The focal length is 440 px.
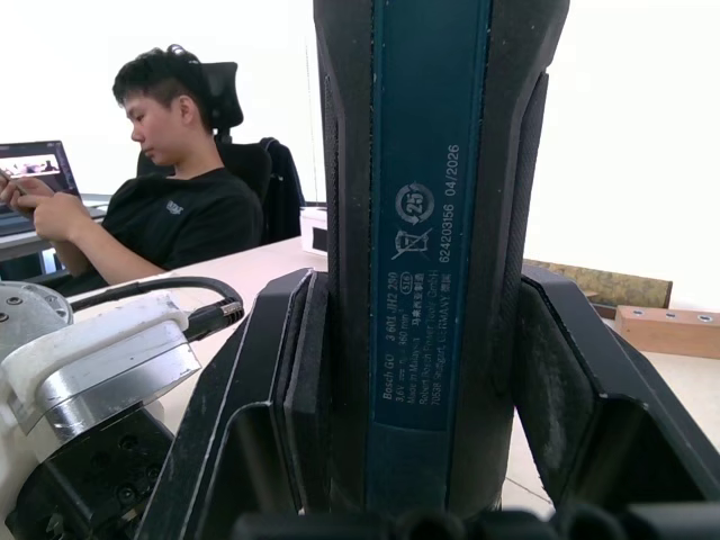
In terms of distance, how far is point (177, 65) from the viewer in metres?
0.91

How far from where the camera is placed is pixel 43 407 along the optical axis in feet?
0.33

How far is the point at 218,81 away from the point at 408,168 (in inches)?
41.34

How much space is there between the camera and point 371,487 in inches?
3.27

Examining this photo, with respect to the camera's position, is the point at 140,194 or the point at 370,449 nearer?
the point at 370,449

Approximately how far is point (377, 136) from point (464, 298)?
0.03m

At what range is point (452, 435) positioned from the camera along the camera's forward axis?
7.7 cm

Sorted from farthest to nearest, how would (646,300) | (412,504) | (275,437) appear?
(646,300)
(412,504)
(275,437)

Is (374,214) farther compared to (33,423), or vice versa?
(33,423)

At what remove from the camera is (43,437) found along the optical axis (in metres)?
0.10

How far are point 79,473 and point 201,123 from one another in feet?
3.10

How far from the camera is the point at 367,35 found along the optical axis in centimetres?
6.1

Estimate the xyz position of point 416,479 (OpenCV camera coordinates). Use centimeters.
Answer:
(1.1, 3.9, 8.0)

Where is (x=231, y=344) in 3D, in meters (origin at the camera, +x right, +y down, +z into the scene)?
(-0.020, 0.012, 0.068)

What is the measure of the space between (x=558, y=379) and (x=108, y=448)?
130 millimetres

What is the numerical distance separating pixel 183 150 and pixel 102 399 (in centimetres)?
93.6

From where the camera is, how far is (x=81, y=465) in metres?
0.12

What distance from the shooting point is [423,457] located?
0.08m

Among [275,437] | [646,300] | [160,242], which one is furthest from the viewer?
[160,242]

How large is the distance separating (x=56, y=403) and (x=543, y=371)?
105mm

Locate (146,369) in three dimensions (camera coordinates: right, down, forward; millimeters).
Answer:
(-54, 27, 111)

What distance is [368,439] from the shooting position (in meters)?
0.08
